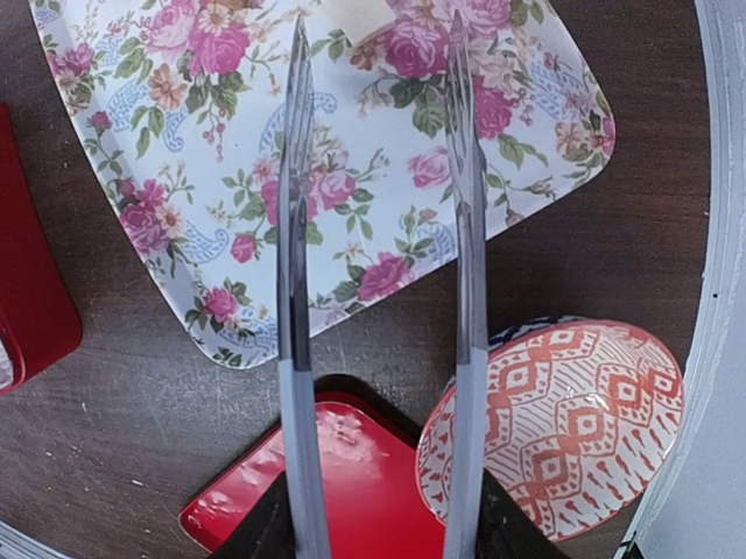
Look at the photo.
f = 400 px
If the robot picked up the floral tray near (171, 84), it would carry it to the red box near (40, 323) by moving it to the left in the frame.
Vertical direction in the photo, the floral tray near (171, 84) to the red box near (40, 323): down.
